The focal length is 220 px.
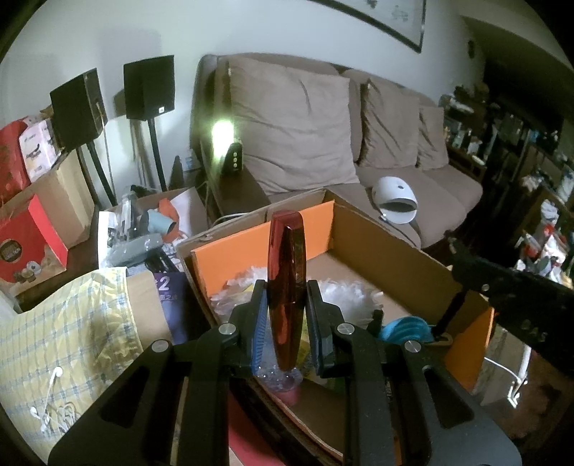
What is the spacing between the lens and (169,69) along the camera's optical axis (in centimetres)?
52.5

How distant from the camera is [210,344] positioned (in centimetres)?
6.6

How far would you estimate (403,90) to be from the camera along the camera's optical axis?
3.578ft

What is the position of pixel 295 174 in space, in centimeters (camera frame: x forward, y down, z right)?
(75.9, -20.0, 3.7)

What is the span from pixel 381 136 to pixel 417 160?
443 millimetres

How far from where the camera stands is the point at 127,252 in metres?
0.433

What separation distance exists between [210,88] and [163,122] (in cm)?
25.3

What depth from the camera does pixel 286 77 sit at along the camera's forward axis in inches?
27.07

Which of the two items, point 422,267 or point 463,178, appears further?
point 463,178

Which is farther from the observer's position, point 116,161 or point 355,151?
point 355,151

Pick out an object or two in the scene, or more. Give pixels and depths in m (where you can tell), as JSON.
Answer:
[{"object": "open cardboard box", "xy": [391, 247], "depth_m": 0.293}, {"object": "glossy dark red tube", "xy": [286, 283], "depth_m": 0.104}, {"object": "yellow checked cloth", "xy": [61, 333]}]

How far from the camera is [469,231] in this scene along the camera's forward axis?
1336 mm

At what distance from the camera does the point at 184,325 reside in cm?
23.8

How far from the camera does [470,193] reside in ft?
3.594

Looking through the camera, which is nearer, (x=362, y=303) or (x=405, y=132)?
(x=362, y=303)

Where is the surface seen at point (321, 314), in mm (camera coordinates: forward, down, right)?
(87, 35, 15)

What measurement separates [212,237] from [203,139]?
663mm

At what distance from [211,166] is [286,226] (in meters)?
0.502
